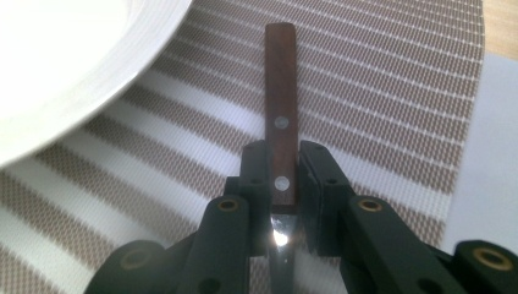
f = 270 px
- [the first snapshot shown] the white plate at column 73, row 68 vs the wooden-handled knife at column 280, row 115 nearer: the wooden-handled knife
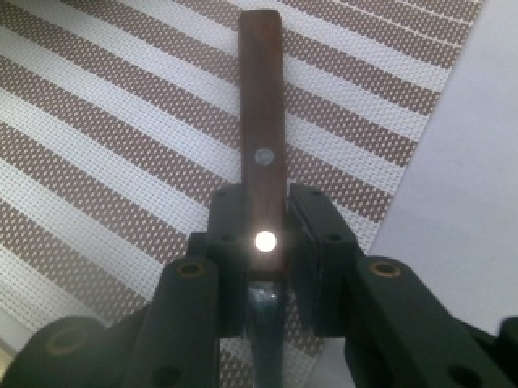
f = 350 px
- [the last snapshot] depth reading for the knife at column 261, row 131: 9.5 cm
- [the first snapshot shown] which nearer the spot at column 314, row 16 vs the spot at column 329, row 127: the spot at column 329, row 127
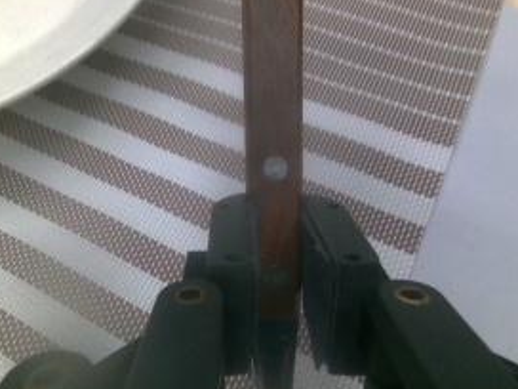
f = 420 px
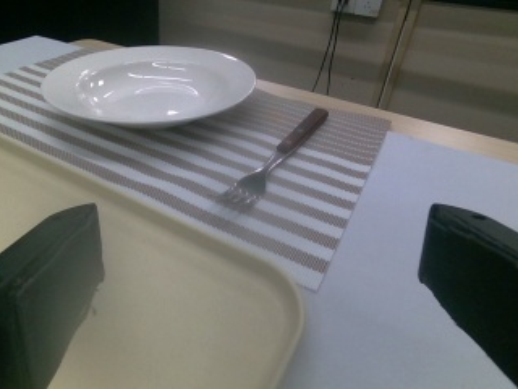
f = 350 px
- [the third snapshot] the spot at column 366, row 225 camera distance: 14.3 cm
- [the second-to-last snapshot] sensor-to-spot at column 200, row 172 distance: 15.4 cm
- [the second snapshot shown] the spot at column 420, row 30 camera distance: 13.9 cm
